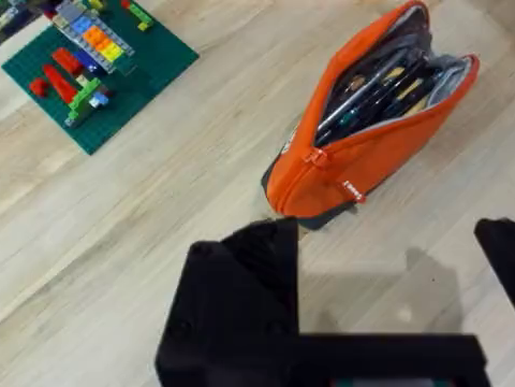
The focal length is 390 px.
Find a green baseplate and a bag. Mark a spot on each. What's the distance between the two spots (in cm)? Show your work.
Green baseplate: at (164, 55), depth ≈ 43.9 cm
Bag: at (321, 176), depth ≈ 31.7 cm
Difference in the image plane ≈ 22.1 cm
Depth difference = 43.9 - 31.7 = 12.2 cm
Straight-line distance = √(difference in the image plane² + depth difference²) = √(22.1² + 12.2²) = 25.2 cm
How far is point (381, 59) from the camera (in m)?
0.40
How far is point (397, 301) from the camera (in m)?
0.36
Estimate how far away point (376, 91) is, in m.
0.39
